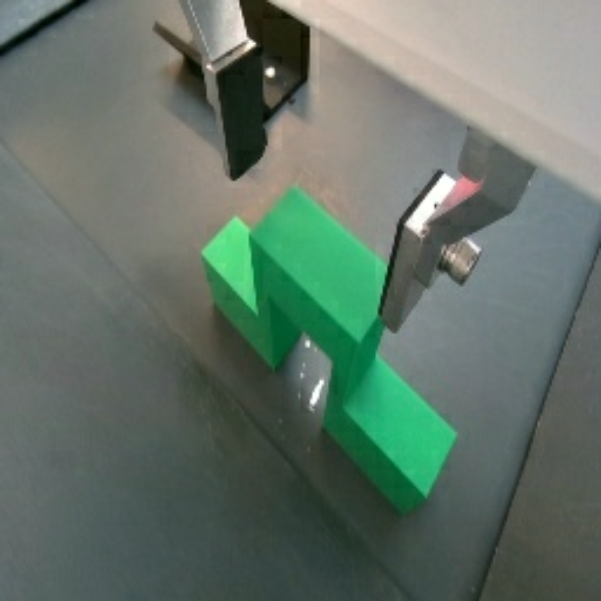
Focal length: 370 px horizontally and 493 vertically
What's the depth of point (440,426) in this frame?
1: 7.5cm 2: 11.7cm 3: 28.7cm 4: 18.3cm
4

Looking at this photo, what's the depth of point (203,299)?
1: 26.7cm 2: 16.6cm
1

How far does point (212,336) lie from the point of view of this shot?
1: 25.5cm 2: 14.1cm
1

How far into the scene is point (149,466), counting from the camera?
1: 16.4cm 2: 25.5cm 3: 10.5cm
1

